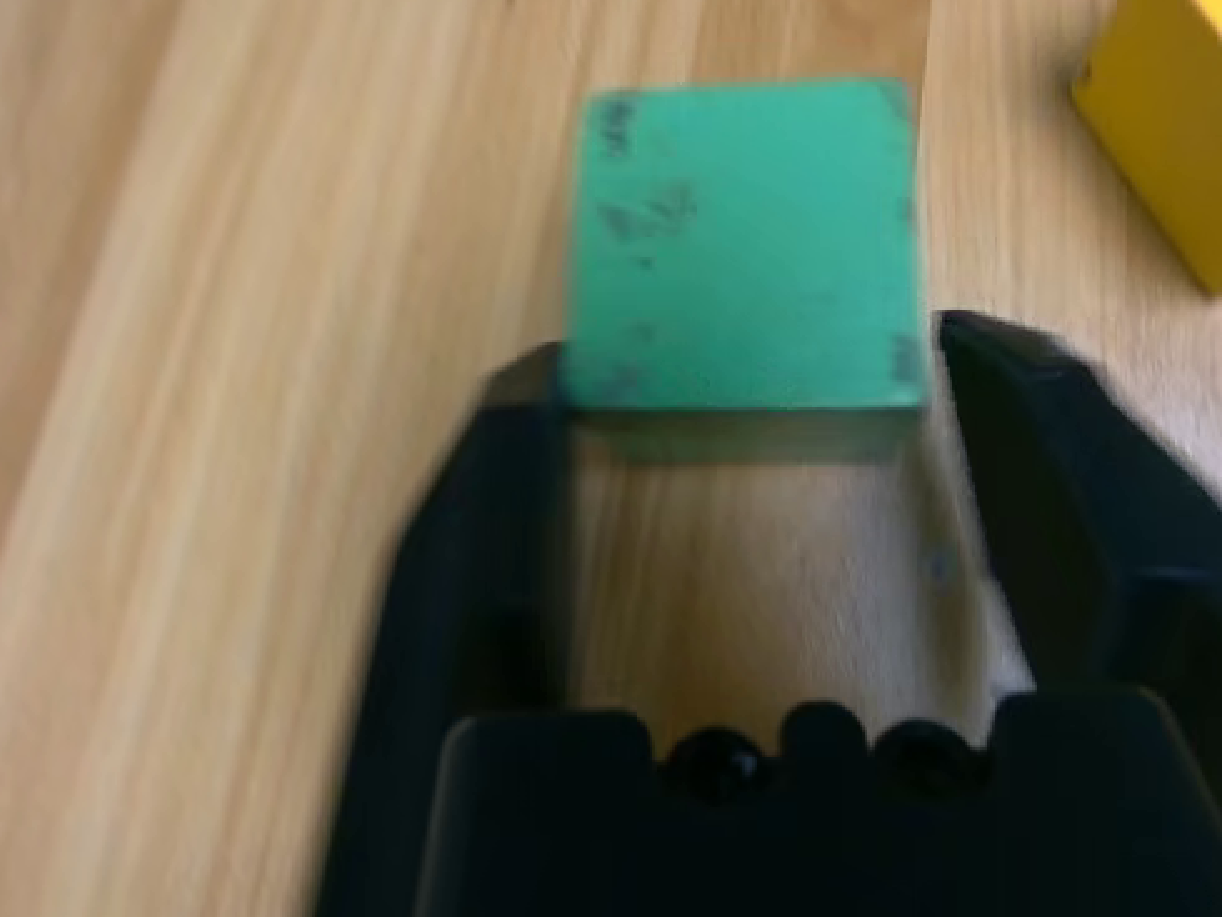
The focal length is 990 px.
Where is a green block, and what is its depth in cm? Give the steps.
Position in the image: (745, 256)
Edge pixels: (571, 274), (918, 267)
Apparent size = √((918 − 571)² + (274 − 267)²) = 347 px
Physical size ≈ 4.1 cm
Distance = focal length × physical size ÷ apparent size = 990 × 4.1 ÷ 347 = 11.7 cm
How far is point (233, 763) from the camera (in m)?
0.152
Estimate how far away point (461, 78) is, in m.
0.179
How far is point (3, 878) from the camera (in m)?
0.152
